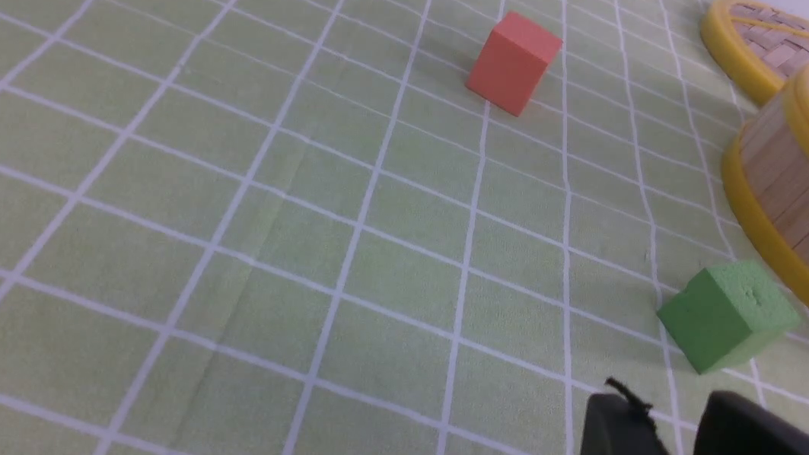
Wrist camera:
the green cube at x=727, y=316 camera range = 0.30 metres
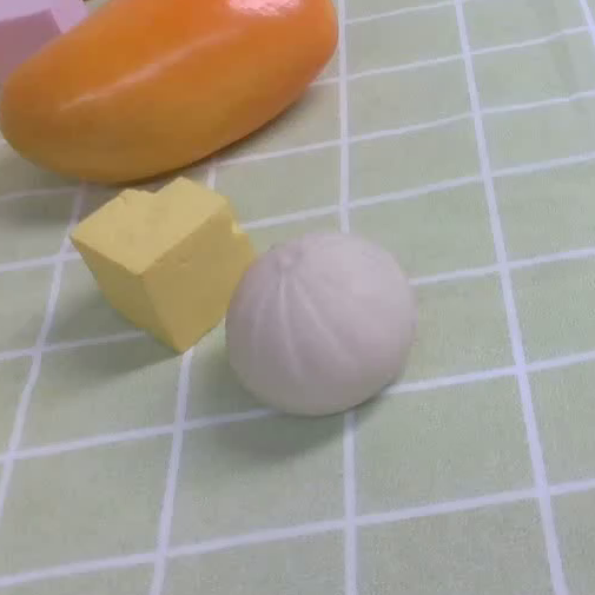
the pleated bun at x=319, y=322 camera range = 0.27 metres
